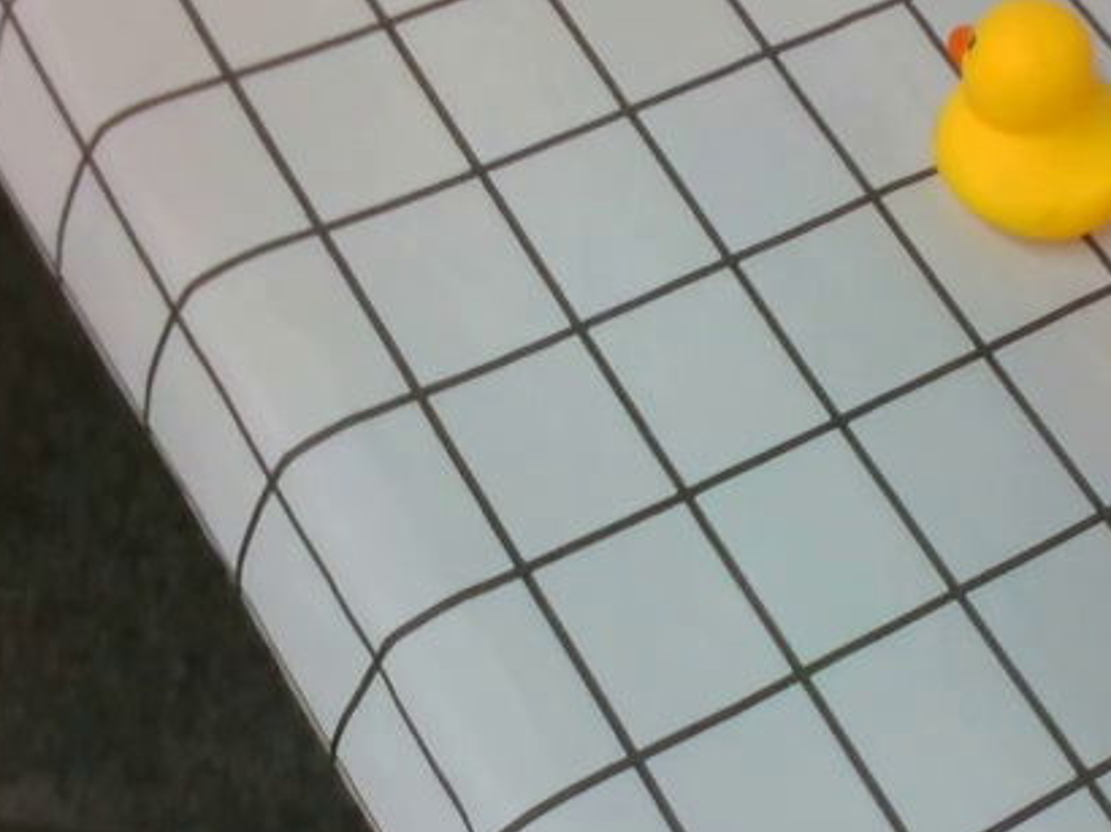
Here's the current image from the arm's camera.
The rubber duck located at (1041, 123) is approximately 42 millimeters in width.
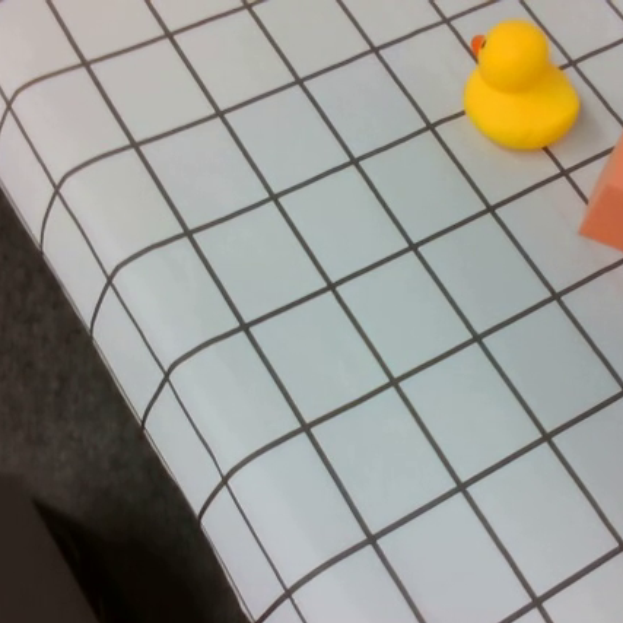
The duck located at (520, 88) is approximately 42 millimeters in width.
